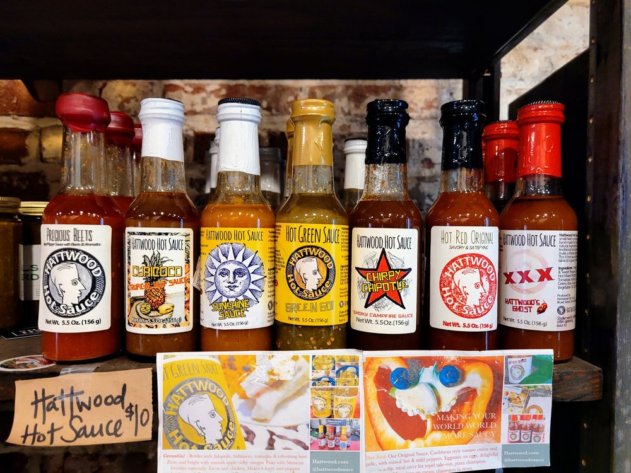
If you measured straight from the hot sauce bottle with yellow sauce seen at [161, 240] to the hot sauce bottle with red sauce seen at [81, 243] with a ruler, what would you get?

0.051 m

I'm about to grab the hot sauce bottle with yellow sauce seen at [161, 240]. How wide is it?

0.047 m

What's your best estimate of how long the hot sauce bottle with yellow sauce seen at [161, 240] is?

0.169 m

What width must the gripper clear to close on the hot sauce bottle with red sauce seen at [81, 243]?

0.050 m

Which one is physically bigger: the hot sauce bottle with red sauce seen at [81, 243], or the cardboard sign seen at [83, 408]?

the hot sauce bottle with red sauce

